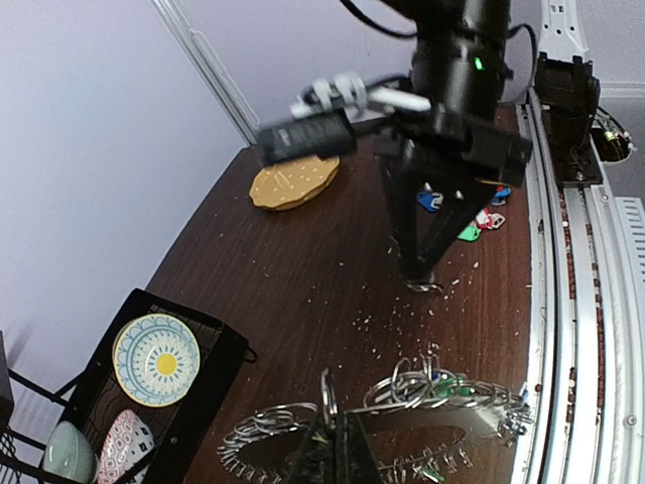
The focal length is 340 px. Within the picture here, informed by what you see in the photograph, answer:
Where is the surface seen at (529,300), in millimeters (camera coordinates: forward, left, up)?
(315, -208, -52)

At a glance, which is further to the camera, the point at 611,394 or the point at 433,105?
the point at 611,394

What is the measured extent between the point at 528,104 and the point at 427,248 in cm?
53.2

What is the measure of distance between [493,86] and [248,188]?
629 mm

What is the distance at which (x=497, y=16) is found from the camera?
0.147 meters

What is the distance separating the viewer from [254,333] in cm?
44.6

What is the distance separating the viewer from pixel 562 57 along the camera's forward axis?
0.988 feet

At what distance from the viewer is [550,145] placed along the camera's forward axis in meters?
0.420

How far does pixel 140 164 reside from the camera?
0.648m

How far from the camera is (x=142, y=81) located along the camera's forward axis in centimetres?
62.9

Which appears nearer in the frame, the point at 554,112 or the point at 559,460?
the point at 559,460

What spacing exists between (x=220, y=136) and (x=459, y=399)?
89.0cm

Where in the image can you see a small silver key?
[425, 285]

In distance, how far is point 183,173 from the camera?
75.1cm

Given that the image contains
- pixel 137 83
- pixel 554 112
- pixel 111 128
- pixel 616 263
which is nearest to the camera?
pixel 616 263

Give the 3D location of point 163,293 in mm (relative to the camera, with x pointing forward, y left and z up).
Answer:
(608, 331, -83)

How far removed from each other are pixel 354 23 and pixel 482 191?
592 millimetres

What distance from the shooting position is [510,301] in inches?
12.77
